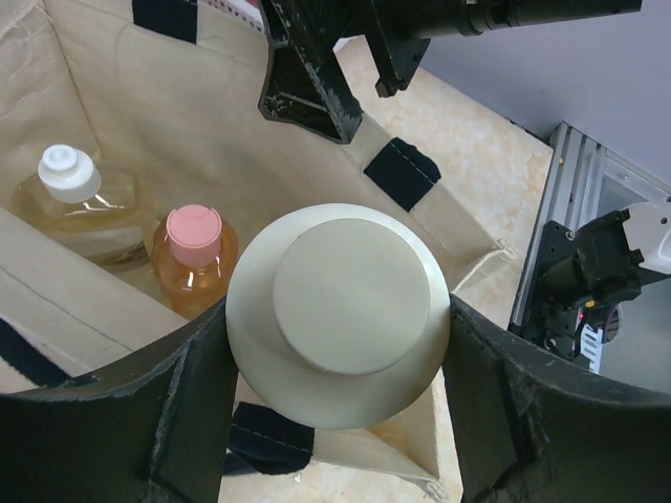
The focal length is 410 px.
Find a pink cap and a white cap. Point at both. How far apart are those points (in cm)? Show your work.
Pink cap: pixel (194, 225), depth ~ 23.4 cm
White cap: pixel (68, 173), depth ~ 24.2 cm
Offset across the image ~ 8.5 cm
Depth offset = 24.2 - 23.4 = 0.8 cm
Straight-line distance = sqrt(offset across the image**2 + depth offset**2) = sqrt(8.5**2 + 0.8**2) = 8.5 cm
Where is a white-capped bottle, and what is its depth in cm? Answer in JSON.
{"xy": [94, 209], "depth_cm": 27.0}
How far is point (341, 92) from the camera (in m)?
0.216
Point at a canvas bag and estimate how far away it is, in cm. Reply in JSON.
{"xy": [154, 104], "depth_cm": 30.0}
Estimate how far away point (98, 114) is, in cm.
32.7
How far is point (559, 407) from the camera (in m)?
0.064
